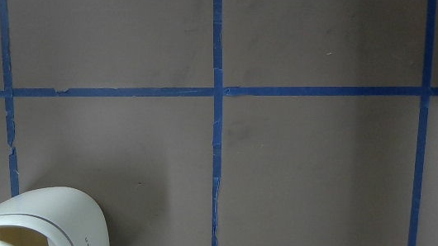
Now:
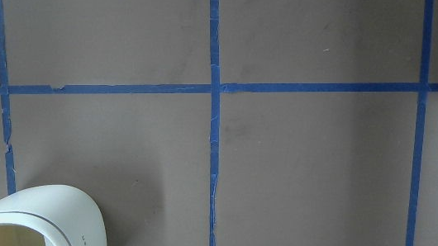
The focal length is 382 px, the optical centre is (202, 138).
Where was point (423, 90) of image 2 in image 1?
[425, 94]
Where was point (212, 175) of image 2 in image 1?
[215, 178]
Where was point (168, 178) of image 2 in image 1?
[170, 181]
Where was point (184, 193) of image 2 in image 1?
[187, 196]
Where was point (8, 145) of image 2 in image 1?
[12, 148]
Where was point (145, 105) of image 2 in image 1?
[148, 108]
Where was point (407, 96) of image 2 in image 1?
[409, 100]
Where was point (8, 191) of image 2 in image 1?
[11, 194]
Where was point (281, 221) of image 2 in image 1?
[283, 224]
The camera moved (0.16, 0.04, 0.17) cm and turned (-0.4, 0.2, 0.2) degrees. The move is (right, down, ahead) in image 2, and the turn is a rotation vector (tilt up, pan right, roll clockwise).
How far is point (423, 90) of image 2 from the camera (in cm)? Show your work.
Same point in image 1: (425, 94)
Lens distortion: small
With the camera's turn undone = (425, 94) rotated by (0.4, -0.2, -0.2) degrees = (423, 91)
Disparity in y = 91 - 90 = 1 px, too small to triangulate
Depth ≈ 43.5 cm
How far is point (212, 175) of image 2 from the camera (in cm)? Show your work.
Same point in image 1: (215, 178)
Lens distortion: small
With the camera's turn undone = (215, 178) rotated by (0.4, -0.2, -0.2) degrees = (214, 175)
Disparity in x = 214 - 212 = 2 px, too small to triangulate
Depth ≈ 45.4 cm
